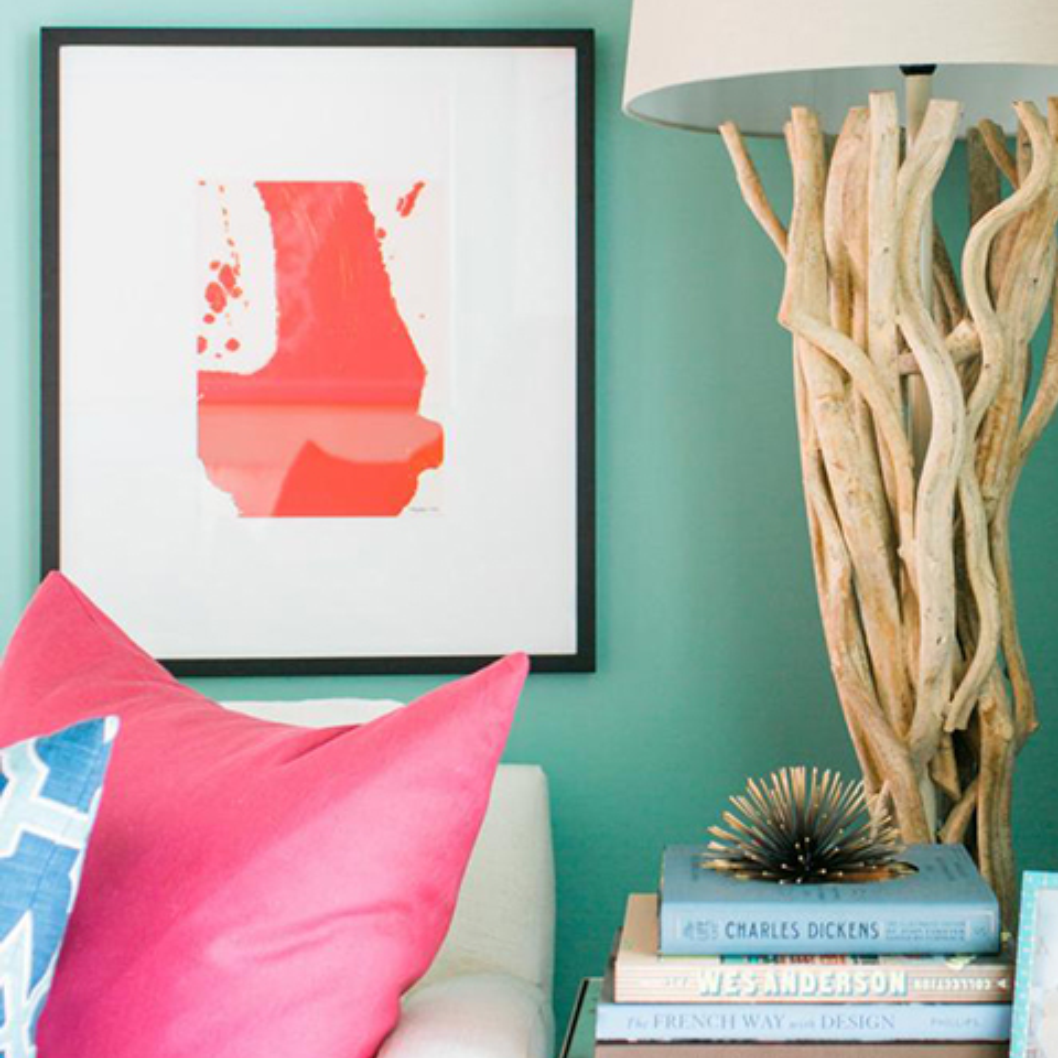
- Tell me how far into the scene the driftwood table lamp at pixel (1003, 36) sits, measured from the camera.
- Roughly 190cm.
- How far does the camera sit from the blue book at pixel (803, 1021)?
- Roughly 182cm.
